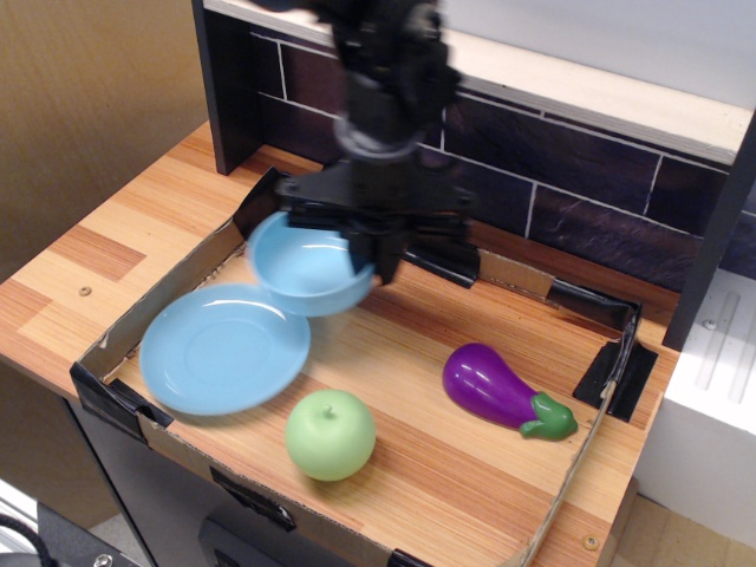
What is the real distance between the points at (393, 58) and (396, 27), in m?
0.01
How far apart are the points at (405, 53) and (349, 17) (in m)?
0.03
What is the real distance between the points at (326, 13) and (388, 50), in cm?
3.6
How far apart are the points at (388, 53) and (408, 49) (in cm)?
1.1
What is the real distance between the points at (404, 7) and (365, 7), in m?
0.02
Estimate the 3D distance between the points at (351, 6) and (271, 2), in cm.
4.0
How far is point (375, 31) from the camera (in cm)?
25.1
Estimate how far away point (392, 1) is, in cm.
24.9
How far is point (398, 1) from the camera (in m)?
0.25
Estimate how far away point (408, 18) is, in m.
0.26
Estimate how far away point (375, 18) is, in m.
0.25
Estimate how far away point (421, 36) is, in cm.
27.2
